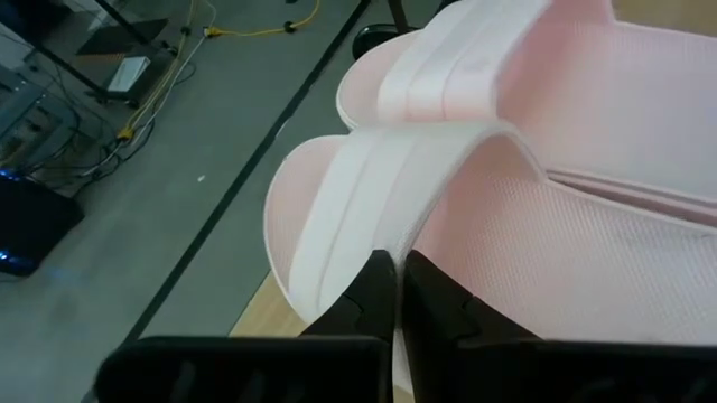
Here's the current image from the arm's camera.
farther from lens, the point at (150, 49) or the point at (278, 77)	The point at (150, 49)
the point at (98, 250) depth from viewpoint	1.99 meters
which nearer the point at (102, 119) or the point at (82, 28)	The point at (102, 119)
